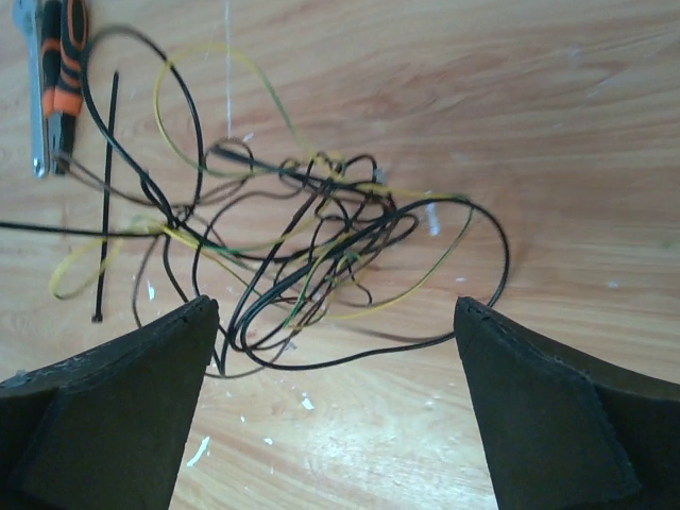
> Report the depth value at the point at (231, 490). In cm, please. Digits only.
29
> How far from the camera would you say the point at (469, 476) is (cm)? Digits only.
21
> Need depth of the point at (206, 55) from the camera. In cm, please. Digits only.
34
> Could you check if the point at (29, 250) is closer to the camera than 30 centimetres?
No
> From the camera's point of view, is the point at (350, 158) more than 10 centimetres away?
Yes
